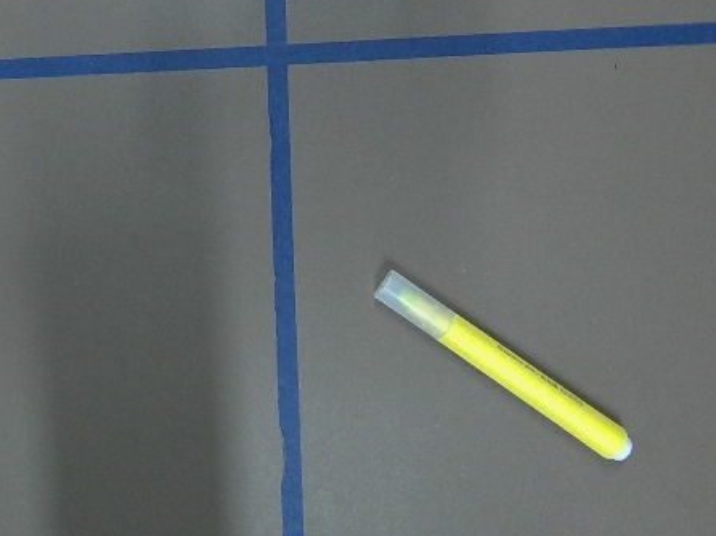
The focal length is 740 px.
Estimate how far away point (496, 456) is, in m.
0.351
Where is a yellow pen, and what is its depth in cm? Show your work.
Location: (492, 358)
Endpoints: (382, 281), (629, 454)
Size in the image = √((629 - 382)² + (454 - 281)²) = 302 px
True size ≈ 13.7 cm
Distance from the camera = focal length × true size / size in the image = 740 × 13.7 / 302 = 33.6 cm
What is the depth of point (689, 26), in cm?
34.8
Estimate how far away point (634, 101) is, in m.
0.350
